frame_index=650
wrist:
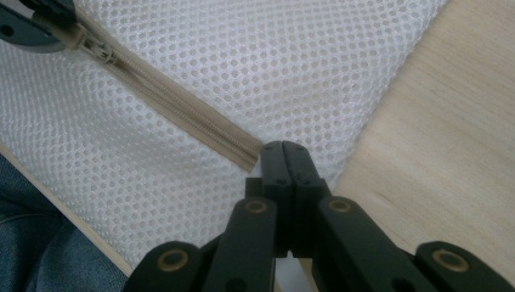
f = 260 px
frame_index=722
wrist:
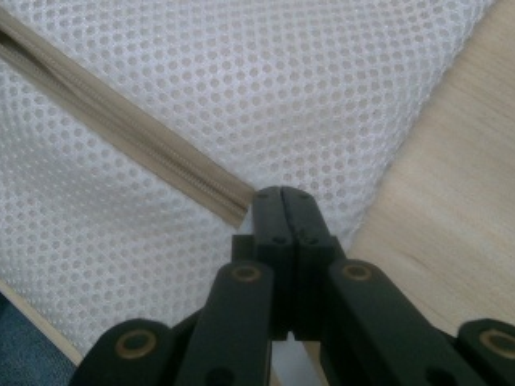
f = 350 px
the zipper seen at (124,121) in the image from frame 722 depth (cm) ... 9.8
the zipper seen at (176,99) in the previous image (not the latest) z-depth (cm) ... 11.4
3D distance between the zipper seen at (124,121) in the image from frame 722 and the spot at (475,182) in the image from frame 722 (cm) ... 10.5
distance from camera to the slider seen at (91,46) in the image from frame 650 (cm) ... 12.2
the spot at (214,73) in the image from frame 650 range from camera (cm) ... 11.4
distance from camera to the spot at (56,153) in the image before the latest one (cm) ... 12.0
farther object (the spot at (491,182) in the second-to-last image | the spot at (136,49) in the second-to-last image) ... spot at (136,49) in the second-to-last image
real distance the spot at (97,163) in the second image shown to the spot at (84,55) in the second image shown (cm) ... 3.5
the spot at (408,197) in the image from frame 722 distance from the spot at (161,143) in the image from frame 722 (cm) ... 7.4
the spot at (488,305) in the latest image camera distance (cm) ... 10.3
